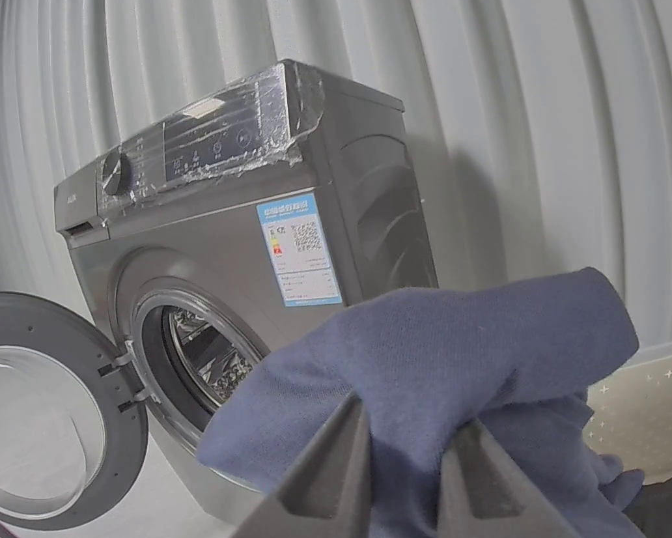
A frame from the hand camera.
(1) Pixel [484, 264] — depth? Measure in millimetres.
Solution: 812 mm from the camera.
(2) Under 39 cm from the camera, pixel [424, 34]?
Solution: Nope.
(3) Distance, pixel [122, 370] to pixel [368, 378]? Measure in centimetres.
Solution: Somewhere around 66.6 cm.
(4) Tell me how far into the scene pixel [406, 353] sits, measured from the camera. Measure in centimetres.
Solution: Roughly 8.2 cm from the viewpoint.
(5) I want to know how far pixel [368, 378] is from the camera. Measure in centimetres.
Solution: Looks like 8.4 cm.
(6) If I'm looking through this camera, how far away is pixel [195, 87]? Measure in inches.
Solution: Looks like 36.9 in.
